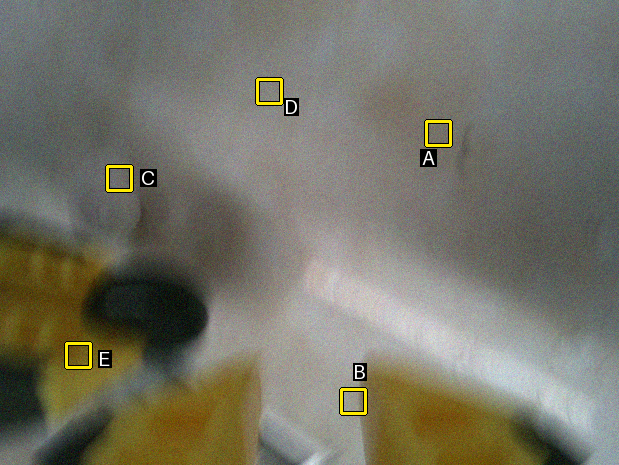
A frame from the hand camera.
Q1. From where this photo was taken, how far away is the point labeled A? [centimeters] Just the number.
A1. 14.7

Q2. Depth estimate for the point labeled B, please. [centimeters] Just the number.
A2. 17.7

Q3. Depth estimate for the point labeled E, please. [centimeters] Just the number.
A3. 13.5

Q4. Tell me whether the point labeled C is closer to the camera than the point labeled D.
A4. no

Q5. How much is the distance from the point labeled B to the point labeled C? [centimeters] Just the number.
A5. 17.2

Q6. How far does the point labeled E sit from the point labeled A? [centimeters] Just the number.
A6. 15.7

